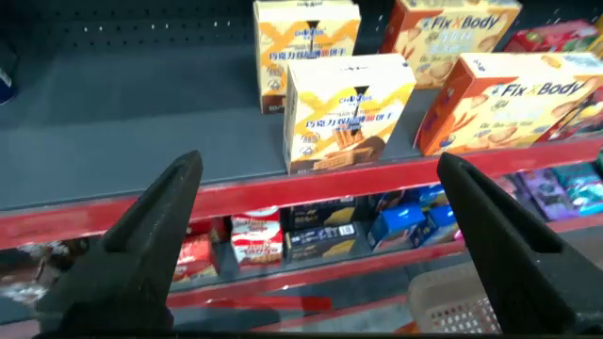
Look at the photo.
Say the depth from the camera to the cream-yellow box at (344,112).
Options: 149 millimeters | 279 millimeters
279 millimeters
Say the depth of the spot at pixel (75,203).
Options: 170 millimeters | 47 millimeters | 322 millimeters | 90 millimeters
322 millimeters
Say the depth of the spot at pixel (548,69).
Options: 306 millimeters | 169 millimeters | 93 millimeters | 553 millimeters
306 millimeters
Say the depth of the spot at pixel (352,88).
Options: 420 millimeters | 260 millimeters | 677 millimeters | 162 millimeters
260 millimeters
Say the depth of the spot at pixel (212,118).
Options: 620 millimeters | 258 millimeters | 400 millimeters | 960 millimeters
400 millimeters
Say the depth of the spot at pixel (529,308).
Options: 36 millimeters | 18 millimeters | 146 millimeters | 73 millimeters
73 millimeters
